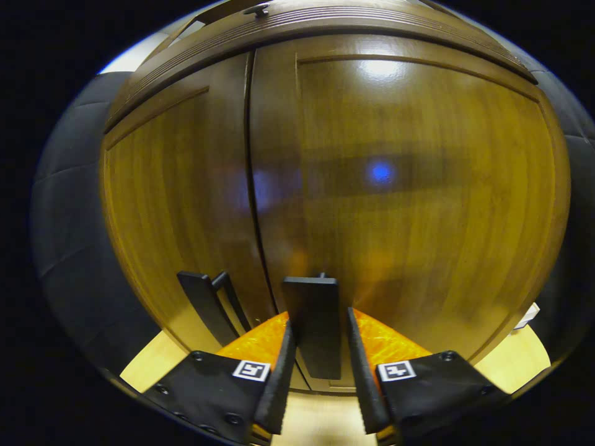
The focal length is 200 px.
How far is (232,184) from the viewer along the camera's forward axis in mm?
133

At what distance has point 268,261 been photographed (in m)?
0.146

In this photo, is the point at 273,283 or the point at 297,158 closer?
the point at 297,158

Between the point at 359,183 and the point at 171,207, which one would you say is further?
the point at 171,207

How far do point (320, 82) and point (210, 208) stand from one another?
12.7cm

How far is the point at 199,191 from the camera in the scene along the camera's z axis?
143 mm

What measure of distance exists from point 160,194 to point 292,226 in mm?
137

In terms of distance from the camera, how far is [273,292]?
0.514ft

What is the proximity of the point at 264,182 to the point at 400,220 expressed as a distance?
90 millimetres

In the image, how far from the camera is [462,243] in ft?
0.334

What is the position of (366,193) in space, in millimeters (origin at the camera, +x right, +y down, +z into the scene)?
(40, -20, 111)

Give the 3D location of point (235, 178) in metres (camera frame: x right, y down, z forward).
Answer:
(-0.044, -0.035, 0.131)

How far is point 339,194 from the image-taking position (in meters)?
0.115

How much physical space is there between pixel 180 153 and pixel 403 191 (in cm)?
17.2

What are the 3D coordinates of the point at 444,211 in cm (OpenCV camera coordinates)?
(9.1, -0.9, 10.0)

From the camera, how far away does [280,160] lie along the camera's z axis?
0.385 ft

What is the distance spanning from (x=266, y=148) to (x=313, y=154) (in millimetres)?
31

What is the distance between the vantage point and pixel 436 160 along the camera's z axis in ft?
0.301

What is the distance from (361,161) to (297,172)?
0.039 meters

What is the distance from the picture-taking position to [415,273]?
119 mm
